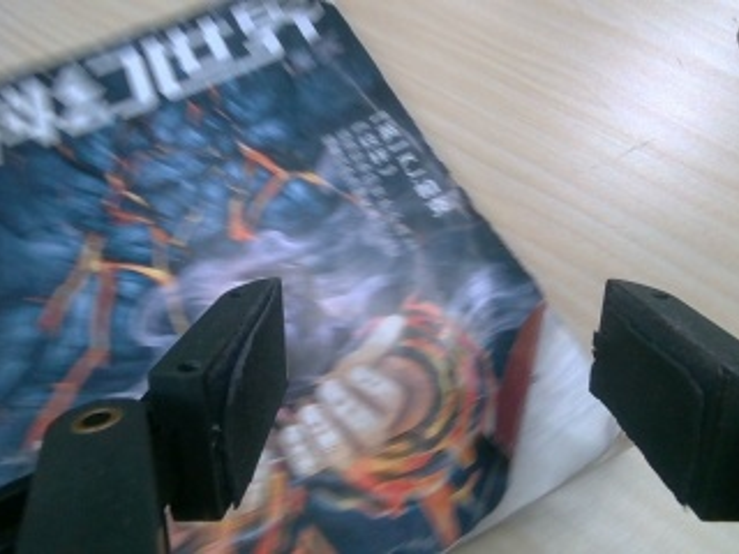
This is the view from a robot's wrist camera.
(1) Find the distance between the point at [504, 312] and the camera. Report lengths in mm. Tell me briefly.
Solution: Measured from the camera, the point at [504, 312] is 164 millimetres away.
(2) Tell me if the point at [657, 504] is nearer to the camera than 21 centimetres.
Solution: yep
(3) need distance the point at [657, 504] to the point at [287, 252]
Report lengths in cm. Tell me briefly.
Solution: A string stretched from the point at [657, 504] to the point at [287, 252] would measure 14.2 centimetres.
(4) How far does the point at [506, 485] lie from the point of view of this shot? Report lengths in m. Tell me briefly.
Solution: The estimated depth of the point at [506, 485] from the camera is 0.147 metres.
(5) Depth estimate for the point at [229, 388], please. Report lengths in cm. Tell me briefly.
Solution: The range from the camera to the point at [229, 388] is 7.3 centimetres.
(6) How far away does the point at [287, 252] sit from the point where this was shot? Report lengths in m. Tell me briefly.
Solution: Measured from the camera, the point at [287, 252] is 0.183 metres away.
